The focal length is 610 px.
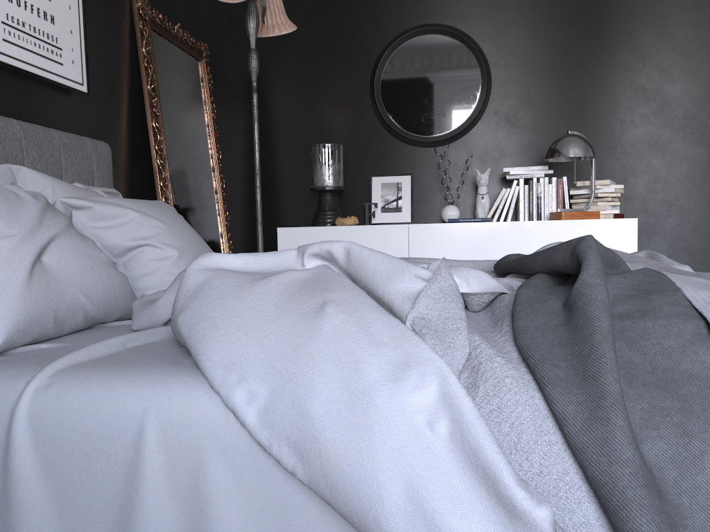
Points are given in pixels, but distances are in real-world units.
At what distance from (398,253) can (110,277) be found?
2672 mm

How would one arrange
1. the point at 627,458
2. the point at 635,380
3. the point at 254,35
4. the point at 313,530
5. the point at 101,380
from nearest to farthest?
1. the point at 627,458
2. the point at 635,380
3. the point at 313,530
4. the point at 101,380
5. the point at 254,35

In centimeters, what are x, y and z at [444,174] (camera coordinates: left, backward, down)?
(-69, -476, -81)

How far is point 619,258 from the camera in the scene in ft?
4.37

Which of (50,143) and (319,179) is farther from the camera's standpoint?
(319,179)

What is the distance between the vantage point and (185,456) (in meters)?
1.09

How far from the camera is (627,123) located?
4.52m

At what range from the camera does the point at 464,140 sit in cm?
472

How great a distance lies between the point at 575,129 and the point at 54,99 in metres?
3.52

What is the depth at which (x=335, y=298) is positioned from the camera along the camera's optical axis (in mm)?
1205

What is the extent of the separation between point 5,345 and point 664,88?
4.60 metres

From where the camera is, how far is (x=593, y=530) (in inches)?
32.9

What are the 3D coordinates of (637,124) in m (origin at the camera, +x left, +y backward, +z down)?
(-2.07, -4.51, -1.13)

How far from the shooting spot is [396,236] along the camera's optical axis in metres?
4.20

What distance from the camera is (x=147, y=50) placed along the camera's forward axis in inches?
137

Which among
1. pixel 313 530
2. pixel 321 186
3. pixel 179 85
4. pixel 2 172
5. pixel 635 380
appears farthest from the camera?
pixel 321 186

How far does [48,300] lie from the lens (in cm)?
148

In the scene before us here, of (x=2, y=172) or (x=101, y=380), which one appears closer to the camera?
(x=101, y=380)

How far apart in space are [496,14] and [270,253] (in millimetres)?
3896

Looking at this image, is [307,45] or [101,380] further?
[307,45]

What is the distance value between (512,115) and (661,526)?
425 cm

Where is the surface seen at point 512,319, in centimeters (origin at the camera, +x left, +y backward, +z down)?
(-30, -118, 8)

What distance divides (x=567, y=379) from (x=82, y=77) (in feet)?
9.03
